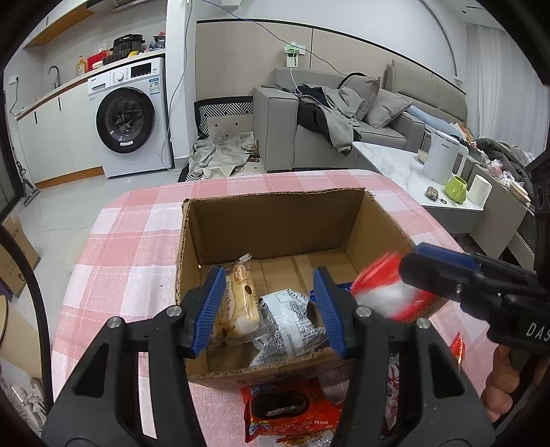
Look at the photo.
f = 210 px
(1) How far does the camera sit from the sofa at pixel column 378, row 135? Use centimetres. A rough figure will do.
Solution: 136 cm
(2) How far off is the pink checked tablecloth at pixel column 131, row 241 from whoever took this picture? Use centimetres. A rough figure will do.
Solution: 29 cm
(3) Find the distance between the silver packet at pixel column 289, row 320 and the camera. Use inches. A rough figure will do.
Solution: 6 in
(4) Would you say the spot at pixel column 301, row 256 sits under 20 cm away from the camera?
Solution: no
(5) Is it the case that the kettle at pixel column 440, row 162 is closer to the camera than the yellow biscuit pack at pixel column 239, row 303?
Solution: no
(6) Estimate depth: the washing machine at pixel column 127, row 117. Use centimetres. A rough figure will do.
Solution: 123 cm
